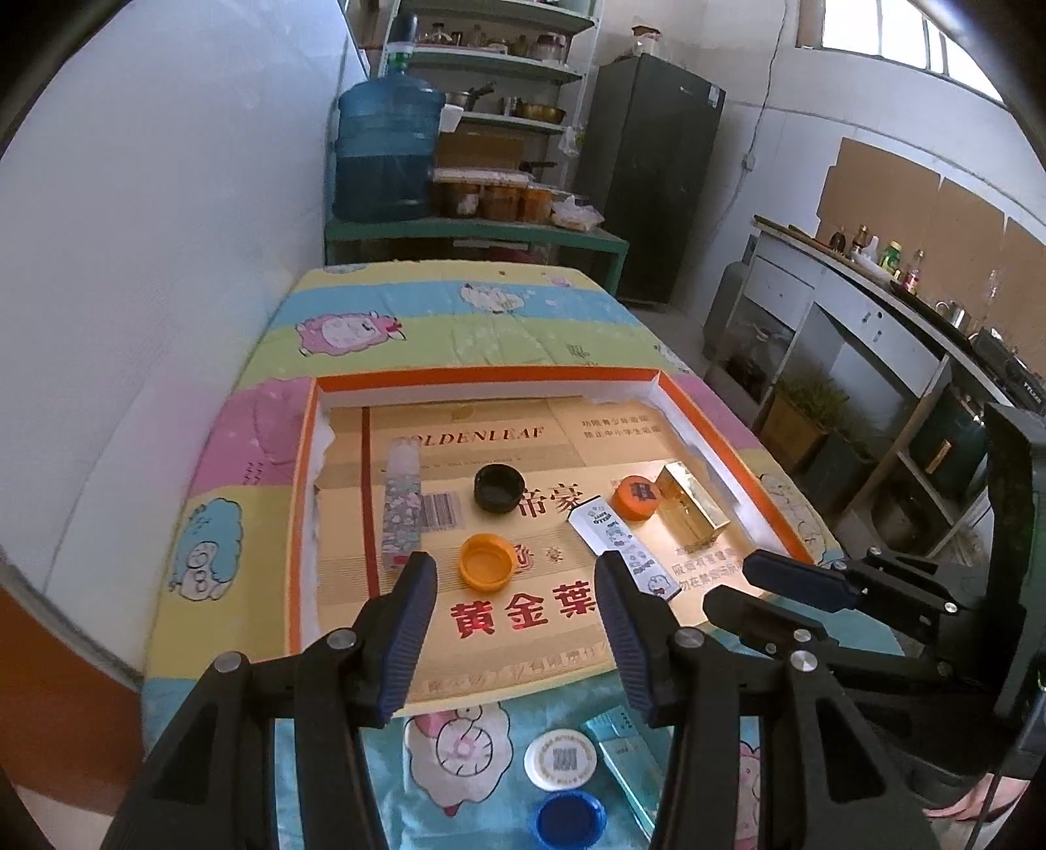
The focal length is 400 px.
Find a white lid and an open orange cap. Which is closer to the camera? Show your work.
White lid: pixel (561, 759), depth ≈ 13.4 cm
Open orange cap: pixel (488, 560), depth ≈ 20.9 cm
Compare the depths: 13.4 < 20.9
Answer: white lid
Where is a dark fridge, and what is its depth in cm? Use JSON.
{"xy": [648, 177], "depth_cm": 160.8}
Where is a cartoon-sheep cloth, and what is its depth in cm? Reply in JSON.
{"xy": [458, 314], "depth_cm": 45.2}
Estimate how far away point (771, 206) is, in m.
1.449
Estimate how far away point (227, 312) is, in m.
0.288
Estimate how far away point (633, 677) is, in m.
0.075
